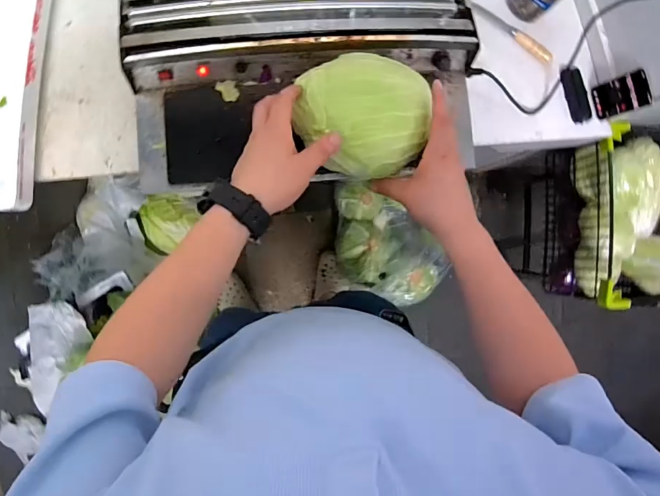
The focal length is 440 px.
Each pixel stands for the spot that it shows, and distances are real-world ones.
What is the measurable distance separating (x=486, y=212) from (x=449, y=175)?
122.1cm

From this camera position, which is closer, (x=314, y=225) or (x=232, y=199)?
(x=232, y=199)

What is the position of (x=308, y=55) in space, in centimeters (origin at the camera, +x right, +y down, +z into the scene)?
(-2.5, -25.7, 55.6)

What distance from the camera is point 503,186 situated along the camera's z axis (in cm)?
149.2

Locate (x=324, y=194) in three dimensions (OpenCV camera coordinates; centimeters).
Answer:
(-1.7, -17.4, 145.8)

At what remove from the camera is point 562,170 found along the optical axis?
106.7 cm

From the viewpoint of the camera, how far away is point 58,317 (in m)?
0.980

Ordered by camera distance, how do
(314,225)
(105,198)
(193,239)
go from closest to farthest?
(193,239) → (105,198) → (314,225)

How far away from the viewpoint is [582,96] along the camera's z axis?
0.741m

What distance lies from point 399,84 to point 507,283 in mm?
242

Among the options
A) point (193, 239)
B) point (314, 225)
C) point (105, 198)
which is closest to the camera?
point (193, 239)

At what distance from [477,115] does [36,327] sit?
1.190m

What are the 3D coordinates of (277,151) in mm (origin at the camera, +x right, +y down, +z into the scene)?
(-51, -93, 420)

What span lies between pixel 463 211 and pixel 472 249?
42mm

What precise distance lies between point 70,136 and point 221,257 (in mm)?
461

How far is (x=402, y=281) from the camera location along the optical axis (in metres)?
1.386

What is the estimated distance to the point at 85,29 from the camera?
0.626m

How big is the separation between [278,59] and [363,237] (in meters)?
0.875

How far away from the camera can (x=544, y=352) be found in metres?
0.396

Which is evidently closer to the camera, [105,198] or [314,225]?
[105,198]

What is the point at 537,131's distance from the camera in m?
0.740

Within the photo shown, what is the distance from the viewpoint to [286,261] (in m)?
1.472

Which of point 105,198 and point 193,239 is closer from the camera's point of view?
point 193,239
